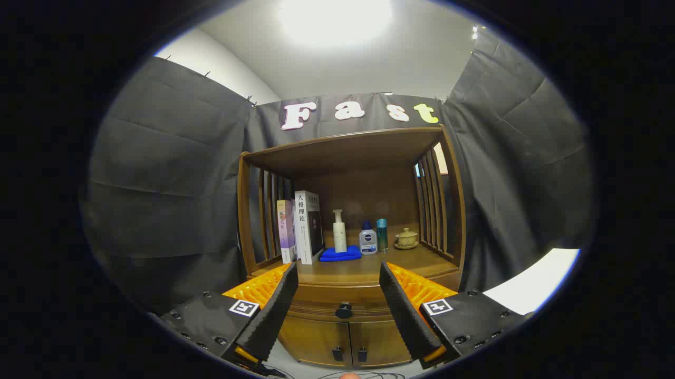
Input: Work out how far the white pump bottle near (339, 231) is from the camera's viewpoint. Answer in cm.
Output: 58.4 cm
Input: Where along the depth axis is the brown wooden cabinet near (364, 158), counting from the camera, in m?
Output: 0.545 m
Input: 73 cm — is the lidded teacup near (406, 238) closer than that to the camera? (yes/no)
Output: Yes
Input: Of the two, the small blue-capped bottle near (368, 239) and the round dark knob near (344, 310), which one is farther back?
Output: The small blue-capped bottle
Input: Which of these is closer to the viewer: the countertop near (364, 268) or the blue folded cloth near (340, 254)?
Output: The countertop
